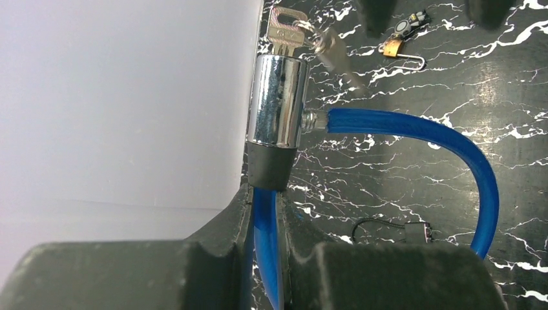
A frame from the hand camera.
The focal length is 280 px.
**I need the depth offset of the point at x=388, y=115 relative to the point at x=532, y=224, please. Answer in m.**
-0.208 m.

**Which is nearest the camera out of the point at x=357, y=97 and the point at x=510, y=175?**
The point at x=510, y=175.

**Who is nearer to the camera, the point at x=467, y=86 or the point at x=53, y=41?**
The point at x=467, y=86.

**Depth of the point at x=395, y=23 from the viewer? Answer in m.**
0.521 m.

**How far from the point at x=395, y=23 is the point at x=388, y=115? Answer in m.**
0.477 m.

